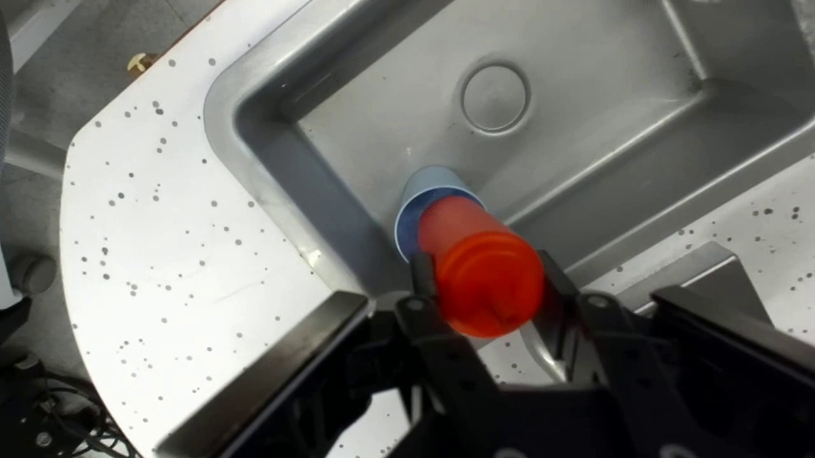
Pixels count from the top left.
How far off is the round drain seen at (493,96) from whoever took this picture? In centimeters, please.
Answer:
27.3
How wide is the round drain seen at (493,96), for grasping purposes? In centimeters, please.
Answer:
3.8
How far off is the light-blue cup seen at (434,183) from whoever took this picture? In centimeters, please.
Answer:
23.5
